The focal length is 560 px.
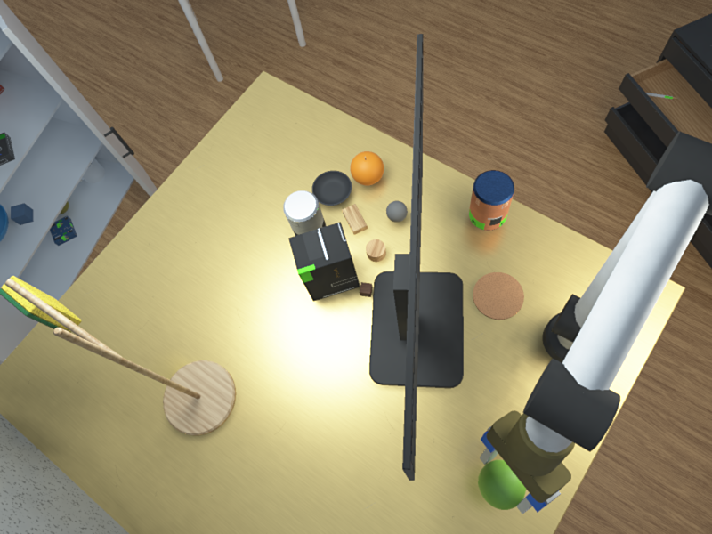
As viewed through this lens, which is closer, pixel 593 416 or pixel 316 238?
pixel 593 416

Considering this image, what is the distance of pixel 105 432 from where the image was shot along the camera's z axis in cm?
103.0

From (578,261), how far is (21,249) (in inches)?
67.54

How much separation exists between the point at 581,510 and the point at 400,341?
975 mm

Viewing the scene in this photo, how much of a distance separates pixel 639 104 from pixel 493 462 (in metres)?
1.41

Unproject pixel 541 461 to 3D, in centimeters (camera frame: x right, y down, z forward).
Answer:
(21.8, 22.9, 65.7)

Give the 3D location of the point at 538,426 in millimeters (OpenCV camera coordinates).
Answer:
(207, 182, 635)

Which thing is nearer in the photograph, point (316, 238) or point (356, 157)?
point (316, 238)

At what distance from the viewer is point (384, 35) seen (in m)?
2.35

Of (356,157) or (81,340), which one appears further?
(356,157)

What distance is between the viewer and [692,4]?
2.24 meters

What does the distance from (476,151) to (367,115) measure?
0.46m

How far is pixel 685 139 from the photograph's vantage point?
61.3 cm

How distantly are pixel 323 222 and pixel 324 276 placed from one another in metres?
0.14

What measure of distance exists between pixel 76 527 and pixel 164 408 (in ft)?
0.77

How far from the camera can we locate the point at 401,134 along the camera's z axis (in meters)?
2.15

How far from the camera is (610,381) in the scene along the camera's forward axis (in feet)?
1.95

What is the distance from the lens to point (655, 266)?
1.960 feet

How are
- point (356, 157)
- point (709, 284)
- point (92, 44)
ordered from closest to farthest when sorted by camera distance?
point (356, 157) → point (709, 284) → point (92, 44)

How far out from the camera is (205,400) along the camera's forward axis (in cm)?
101.9

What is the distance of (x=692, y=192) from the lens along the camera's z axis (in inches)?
23.78

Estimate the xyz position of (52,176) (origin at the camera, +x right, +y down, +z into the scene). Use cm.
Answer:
(-105.8, -31.5, 194.5)

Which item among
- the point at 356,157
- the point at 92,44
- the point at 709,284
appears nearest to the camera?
the point at 356,157
